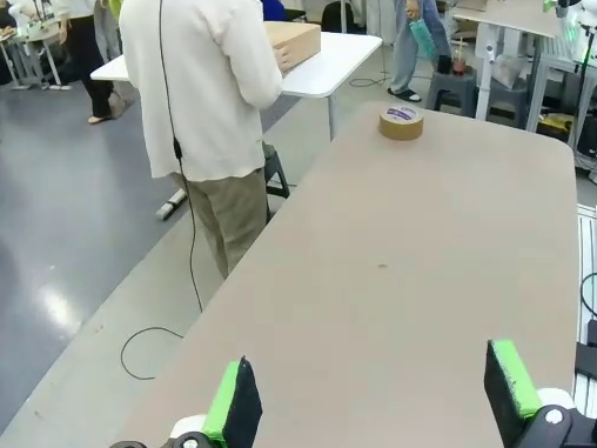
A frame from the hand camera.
> Which one's further back, the tape roll at column 402, row 124 or the box at column 295, row 35?
the box
> Can I get the width of the tape roll at column 402, row 124?
10 centimeters
